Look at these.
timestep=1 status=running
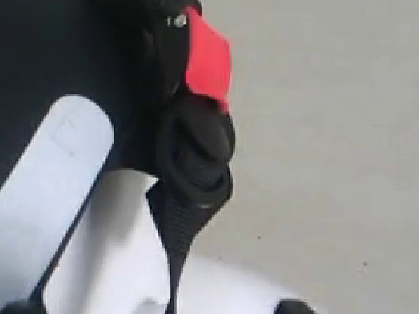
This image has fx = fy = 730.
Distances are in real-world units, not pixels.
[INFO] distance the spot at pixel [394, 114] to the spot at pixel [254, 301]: 18cm
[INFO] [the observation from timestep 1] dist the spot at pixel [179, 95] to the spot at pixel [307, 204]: 35cm
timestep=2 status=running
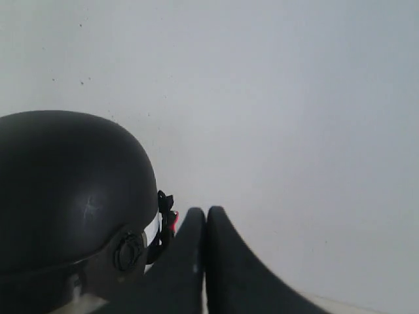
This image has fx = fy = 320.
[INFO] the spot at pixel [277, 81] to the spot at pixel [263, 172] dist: 19cm
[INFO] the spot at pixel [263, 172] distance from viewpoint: 68cm
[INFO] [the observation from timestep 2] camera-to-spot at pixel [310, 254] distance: 69cm
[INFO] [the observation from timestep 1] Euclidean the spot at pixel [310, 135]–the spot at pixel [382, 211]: 9cm
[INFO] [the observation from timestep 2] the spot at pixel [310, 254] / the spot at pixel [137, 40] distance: 59cm
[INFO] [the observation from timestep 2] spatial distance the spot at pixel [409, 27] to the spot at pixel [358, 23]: 8cm
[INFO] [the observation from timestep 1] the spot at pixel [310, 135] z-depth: 58cm
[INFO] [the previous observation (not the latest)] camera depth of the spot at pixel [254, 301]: 48cm
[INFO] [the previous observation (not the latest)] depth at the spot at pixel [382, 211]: 52cm
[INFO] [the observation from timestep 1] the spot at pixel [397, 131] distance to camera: 55cm
